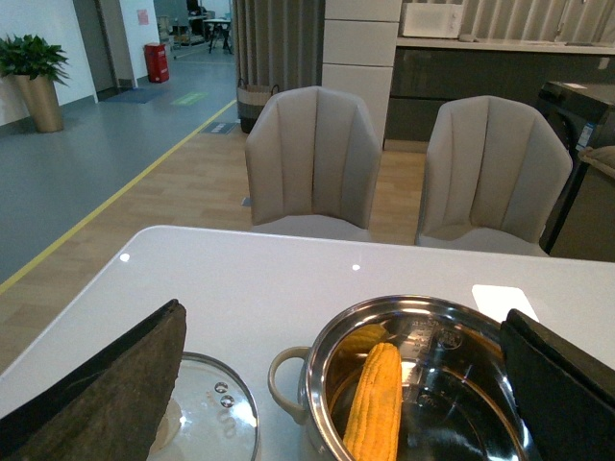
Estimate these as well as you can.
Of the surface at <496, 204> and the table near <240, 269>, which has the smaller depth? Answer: the table near <240, 269>
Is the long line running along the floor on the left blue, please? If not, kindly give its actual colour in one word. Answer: Yellow
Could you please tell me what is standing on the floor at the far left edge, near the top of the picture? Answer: A potted plant
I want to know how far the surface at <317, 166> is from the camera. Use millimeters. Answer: approximately 1435 millimeters
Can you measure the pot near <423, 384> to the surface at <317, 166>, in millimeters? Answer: approximately 1088 millimeters
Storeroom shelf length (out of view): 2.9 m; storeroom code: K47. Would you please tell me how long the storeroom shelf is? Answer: The storeroom shelf is 2.9 m long.
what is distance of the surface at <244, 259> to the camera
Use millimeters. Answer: approximately 752 millimeters
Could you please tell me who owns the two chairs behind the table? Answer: I'm afraid the photo can't tell me who owns the chairs.
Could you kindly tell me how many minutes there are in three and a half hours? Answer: 210 minutes
